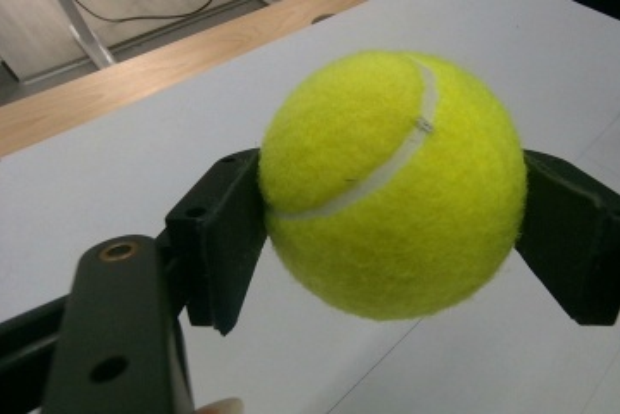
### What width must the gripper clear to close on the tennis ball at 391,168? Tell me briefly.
Around 6.5 centimetres, I'd say.

